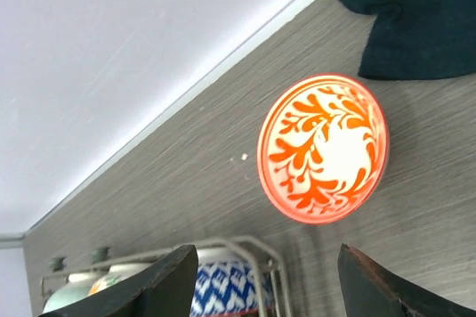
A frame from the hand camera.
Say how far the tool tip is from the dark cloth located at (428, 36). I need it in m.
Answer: 0.225
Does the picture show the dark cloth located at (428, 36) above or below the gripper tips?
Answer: above
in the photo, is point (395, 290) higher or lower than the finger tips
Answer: lower
